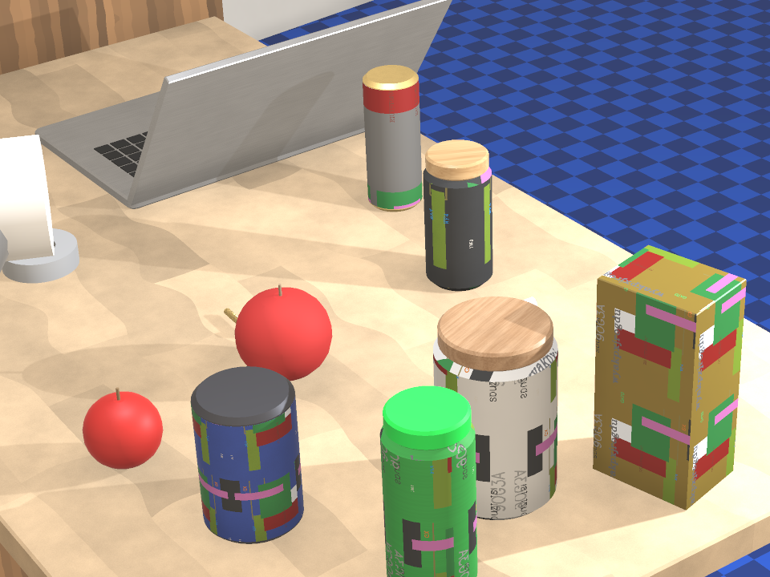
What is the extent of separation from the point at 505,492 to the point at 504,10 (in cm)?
340.0

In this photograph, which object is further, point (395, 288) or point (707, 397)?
point (395, 288)

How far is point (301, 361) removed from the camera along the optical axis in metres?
1.459

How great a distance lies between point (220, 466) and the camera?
4.176 ft

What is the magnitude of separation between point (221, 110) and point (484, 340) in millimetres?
534

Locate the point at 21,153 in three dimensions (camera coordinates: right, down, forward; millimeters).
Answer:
(-277, -103, 1378)

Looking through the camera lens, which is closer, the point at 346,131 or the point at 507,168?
the point at 346,131

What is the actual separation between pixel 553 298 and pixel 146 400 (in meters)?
0.398

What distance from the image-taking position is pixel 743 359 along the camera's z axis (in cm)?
149.6

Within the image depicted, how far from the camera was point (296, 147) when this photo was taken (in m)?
1.855

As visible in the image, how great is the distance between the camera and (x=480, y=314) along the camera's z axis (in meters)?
1.295

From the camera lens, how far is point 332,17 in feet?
15.055

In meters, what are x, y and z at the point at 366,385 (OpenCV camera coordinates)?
(-0.015, 0.079, 1.485)

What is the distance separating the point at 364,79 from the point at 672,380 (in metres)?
0.543

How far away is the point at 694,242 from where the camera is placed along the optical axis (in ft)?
11.449

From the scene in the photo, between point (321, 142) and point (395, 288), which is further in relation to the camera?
point (321, 142)

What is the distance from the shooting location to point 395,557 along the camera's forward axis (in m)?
1.232
